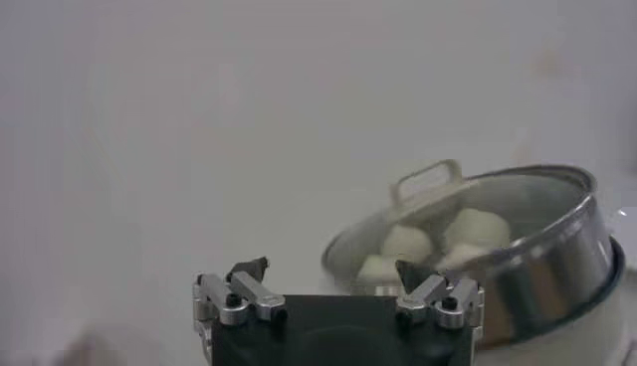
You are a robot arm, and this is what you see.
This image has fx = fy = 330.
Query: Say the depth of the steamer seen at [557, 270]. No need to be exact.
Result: 10 inches
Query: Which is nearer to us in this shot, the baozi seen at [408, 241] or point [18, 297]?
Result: The baozi seen at [408, 241]
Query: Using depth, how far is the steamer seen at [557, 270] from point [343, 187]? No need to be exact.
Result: 18 inches
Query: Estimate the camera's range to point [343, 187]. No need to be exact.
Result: 27 inches
